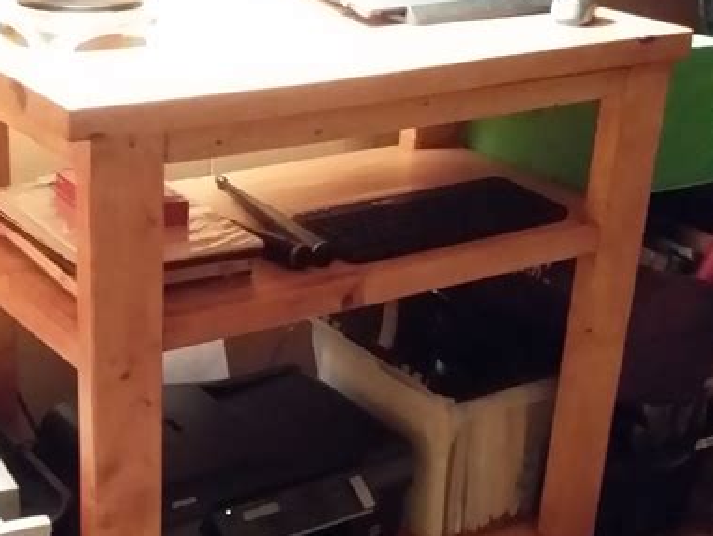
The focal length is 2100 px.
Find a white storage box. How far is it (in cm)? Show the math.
Position in the image: (450, 439)
Edges: (314, 340), (536, 501)
Size in the image = √((536 − 314)² + (501 − 340)²) = 274 px
Actual size ≈ 35.1 cm
Depth = focal length × actual size / size in the image = 2100 × 35.1 / 274 = 269.0 cm
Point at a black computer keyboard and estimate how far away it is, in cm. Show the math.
Position in the image: (430, 219)
Edges: (301, 225), (562, 206)
Size in the image = √((562 − 301)² + (225 − 206)²) = 262 px
Actual size ≈ 31.6 cm
Depth = focal length × actual size / size in the image = 2100 × 31.6 / 262 = 253.3 cm
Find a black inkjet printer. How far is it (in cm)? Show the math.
Position in the image: (258, 490)
Edges: (64, 482), (404, 490)
Size in the image = √((404 − 64)² + (490 − 482)²) = 340 px
Actual size ≈ 40.7 cm
Depth = focal length × actual size / size in the image = 2100 × 40.7 / 340 = 251.4 cm
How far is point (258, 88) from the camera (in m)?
2.204
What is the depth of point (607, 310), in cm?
262.1
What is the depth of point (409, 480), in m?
2.615
